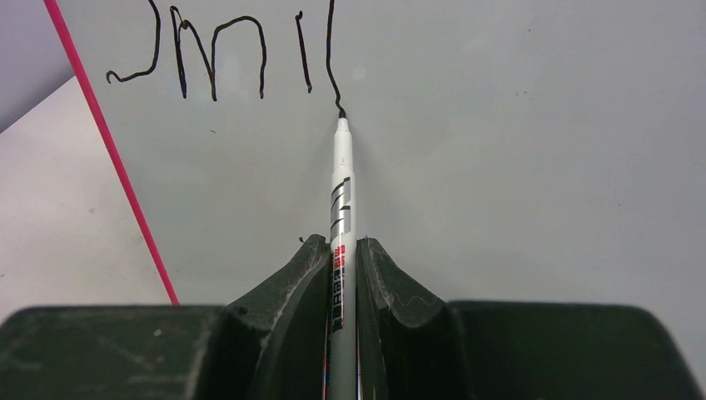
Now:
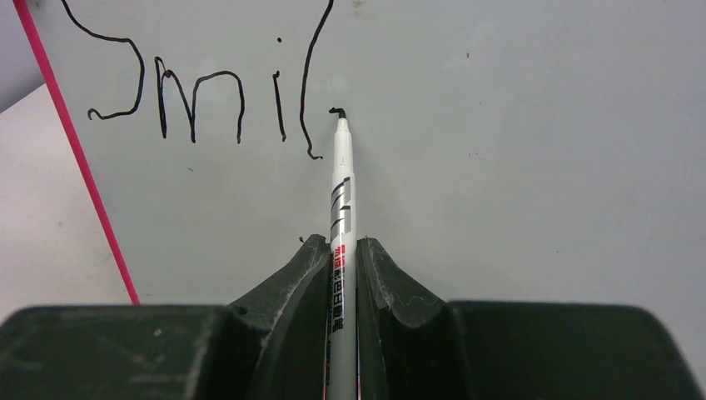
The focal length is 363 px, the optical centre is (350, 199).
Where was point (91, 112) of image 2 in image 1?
[110, 74]
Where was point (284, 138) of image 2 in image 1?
[310, 89]
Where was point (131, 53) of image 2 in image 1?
[145, 4]
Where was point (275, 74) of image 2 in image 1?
[298, 15]
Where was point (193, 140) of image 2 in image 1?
[214, 98]
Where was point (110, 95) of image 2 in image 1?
[127, 54]
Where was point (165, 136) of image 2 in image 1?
[185, 96]
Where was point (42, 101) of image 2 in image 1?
[70, 94]
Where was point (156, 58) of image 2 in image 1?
[172, 8]
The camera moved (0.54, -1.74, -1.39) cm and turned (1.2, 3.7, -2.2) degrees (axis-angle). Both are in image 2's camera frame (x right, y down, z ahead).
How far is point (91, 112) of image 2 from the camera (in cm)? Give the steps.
Same point in image 1: (110, 74)
Lens distortion: small
Corrected for the turn = (110, 74) rotated by (-1.2, -3.7, 2.2) degrees = (82, 67)
Parallax in y = 67 − 112 = -45 px
Pixels from centre = 67 − 199 = -132 px
Depth = (focal length × move down − pixels from centre × move ahead) / parallax = (363 × (-1.74) − (-132) × (-1.39)) / (-45) = (-631.62 − 183.48) / (-45) = -815.1 / (-45) = 18.1 cm
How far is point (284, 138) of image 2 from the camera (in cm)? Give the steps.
Same point in image 1: (310, 89)
Lens distortion: small
Corrected for the turn = (310, 89) rotated by (-1.2, -3.7, 2.2) degrees = (291, 94)
Parallax in y = 94 − 138 = -44 px
Pixels from centre = 94 − 199 = -105 px
Depth = (focal length × move down − pixels from centre × move ahead) / parallax = (363 × (-1.74) − (-105) × (-1.39)) / (-44) = (-631.62 − 145.95) / (-44) = -777.57 / (-44) = 17.7 cm
